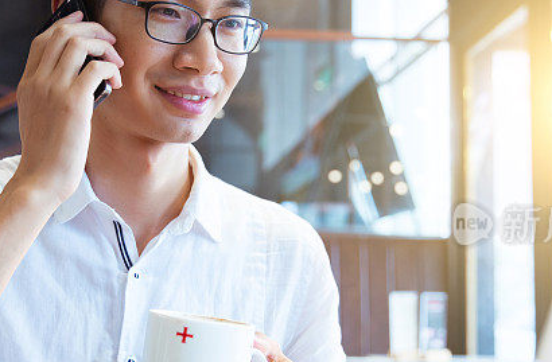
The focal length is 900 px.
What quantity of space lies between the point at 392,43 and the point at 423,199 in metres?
0.84

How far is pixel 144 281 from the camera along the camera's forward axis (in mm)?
1184

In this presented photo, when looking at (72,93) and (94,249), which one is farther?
(94,249)

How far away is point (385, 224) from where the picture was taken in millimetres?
4659

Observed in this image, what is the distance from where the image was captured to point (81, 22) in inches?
46.6

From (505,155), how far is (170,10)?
3.68 meters

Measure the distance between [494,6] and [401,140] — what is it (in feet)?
2.72

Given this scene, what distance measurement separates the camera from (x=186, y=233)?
1.25 m

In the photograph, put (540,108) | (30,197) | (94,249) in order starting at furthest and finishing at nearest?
(540,108) → (94,249) → (30,197)

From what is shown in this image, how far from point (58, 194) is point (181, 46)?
317 mm

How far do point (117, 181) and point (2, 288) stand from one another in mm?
403

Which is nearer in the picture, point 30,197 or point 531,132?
point 30,197

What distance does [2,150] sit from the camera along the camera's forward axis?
489cm

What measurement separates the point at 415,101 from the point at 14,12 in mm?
3675

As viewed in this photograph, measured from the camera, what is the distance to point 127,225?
1.22 metres

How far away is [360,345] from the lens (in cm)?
450

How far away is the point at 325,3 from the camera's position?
6657mm

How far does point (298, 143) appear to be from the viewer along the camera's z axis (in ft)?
15.4

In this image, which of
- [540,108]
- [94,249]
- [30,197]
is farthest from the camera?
[540,108]

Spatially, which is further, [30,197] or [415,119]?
[415,119]

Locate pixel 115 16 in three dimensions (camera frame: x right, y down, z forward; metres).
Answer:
(-0.21, -0.22, 1.19)

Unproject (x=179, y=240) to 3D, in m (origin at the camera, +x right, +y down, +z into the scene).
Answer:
(-0.13, 0.08, 1.24)

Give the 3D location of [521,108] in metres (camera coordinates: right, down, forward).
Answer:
(1.20, -0.35, 4.52)
